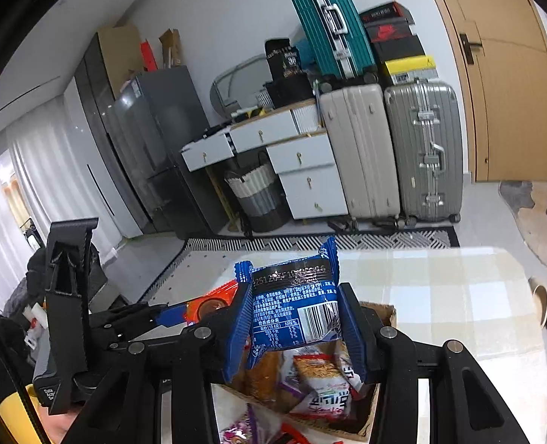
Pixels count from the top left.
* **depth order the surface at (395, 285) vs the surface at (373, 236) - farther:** surface at (373, 236)
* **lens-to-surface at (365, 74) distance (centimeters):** 91.5
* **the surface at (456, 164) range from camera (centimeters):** 85.5
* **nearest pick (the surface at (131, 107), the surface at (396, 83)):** surface at (396, 83)
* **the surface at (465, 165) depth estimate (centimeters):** 124.4
